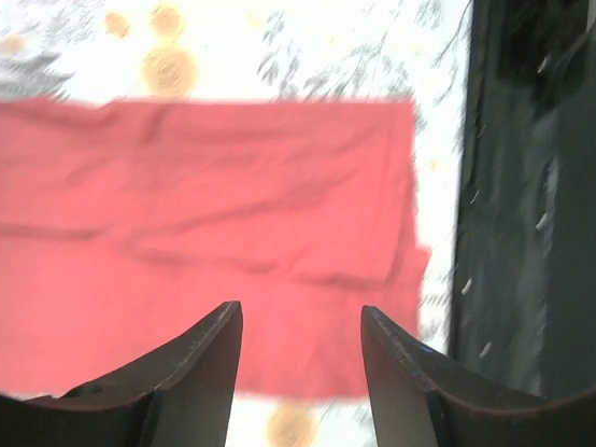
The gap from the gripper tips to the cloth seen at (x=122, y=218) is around 21.9 cm.
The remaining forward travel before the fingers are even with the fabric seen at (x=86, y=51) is 24.8 cm.
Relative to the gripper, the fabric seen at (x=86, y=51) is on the left.
